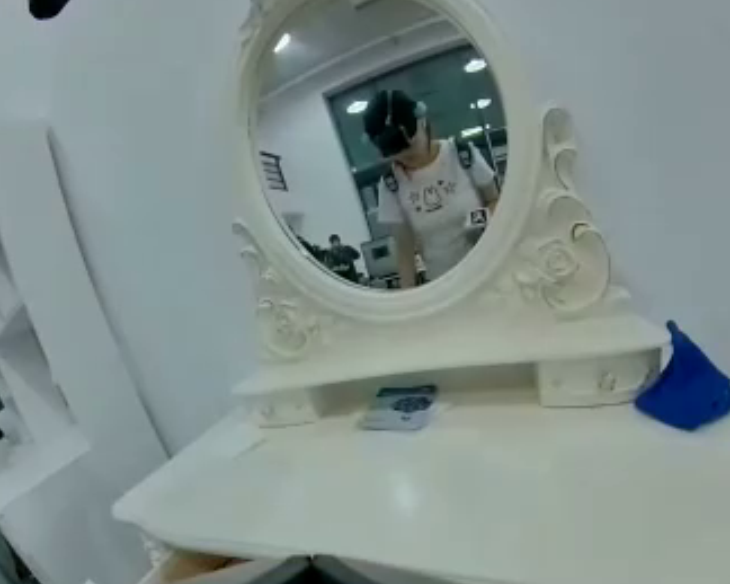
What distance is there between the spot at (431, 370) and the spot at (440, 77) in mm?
503 mm

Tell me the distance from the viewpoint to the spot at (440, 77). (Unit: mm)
567 mm

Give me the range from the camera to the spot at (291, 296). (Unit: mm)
682 mm

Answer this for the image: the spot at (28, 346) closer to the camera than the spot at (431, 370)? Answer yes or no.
no

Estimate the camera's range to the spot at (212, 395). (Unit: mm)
871 mm

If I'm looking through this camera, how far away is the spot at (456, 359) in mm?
495 mm

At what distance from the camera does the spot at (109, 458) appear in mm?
817 mm

